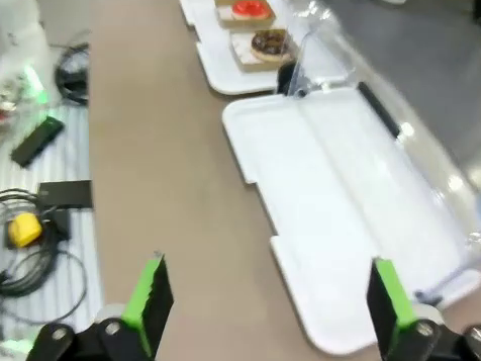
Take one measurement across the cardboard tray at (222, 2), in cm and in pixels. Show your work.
Actual size ≈ 15.2 cm
Edges: (215, 12), (274, 12)
Apparent size = 274 - 215 = 59 px
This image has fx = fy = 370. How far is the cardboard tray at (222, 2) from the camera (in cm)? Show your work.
Distance = focal length × actual size / apparent size = 370 × 15.2 / 59 = 95.3 cm
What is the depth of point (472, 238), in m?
0.335
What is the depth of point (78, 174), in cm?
73.5
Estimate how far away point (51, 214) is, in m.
0.644
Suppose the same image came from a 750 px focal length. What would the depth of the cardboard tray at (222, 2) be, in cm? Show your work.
Distance = focal length × actual size / apparent size = 750 × 15.2 / 59 = 193.2 cm
